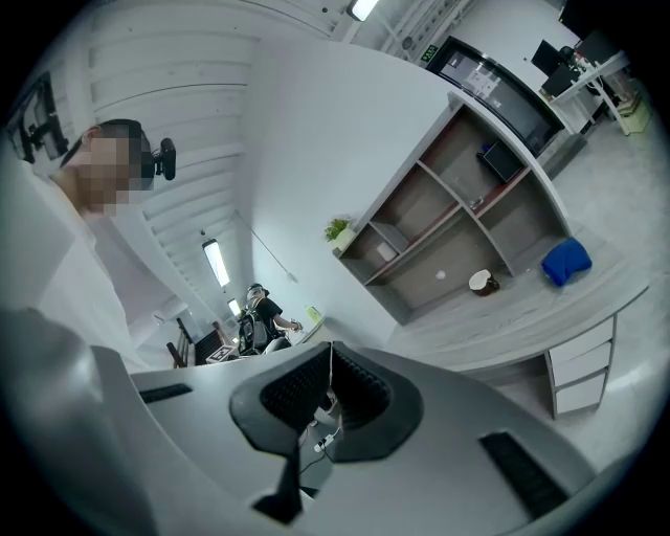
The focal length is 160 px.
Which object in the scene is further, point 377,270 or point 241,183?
point 241,183

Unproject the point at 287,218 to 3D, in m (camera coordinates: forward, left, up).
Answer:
(1.319, 0.427, 0.432)

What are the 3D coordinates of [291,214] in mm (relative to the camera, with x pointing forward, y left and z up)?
(1248, 369, 443)

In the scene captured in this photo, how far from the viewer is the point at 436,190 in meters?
0.55

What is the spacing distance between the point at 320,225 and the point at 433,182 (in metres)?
0.76

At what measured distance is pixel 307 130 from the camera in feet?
2.49

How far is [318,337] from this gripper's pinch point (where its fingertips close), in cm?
138.8

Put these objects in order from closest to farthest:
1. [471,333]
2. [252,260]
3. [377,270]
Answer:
[471,333]
[377,270]
[252,260]

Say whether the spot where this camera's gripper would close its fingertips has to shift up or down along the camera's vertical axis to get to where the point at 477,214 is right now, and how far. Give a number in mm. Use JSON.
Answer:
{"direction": "up", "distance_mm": 228}

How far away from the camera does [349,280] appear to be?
1.22 meters

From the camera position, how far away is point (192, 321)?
2939 millimetres

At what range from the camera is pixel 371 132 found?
1.907ft

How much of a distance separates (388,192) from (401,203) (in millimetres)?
147

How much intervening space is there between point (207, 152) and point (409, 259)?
5.906 feet

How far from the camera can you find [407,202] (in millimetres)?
647

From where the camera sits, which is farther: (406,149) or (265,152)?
(265,152)

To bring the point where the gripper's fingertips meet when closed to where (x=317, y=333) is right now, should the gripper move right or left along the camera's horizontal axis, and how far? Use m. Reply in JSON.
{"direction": "left", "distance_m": 0.159}

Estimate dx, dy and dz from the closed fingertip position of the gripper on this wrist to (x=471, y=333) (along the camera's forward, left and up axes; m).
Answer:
(0.303, -0.457, -0.166)

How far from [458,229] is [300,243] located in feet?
3.81

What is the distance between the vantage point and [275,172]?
1106 millimetres

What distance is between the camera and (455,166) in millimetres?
449

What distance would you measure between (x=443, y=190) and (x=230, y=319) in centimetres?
579.4

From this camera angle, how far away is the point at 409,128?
1.581ft

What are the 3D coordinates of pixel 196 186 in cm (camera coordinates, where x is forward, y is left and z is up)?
(129.3, 154.1, 89.1)

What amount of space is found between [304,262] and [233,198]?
1455 millimetres

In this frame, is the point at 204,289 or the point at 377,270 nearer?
the point at 377,270

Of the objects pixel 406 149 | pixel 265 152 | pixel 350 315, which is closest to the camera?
pixel 406 149
